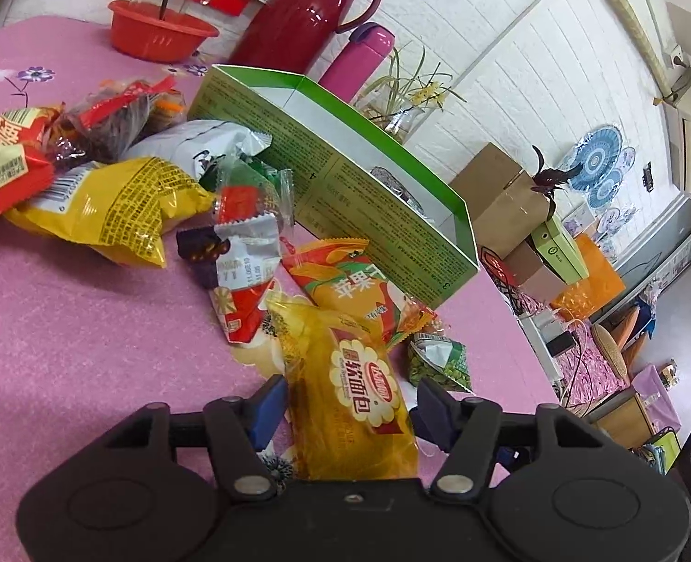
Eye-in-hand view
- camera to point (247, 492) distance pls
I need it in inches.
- 2.1 inches
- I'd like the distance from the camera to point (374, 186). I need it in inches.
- 9.6 inches
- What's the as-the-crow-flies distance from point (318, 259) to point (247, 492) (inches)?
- 7.7 inches
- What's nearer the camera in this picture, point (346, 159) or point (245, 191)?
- Point (245, 191)
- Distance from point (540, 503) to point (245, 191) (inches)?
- 7.7 inches
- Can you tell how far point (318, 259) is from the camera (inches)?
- 9.5 inches
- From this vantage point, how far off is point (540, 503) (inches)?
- 1.8 inches
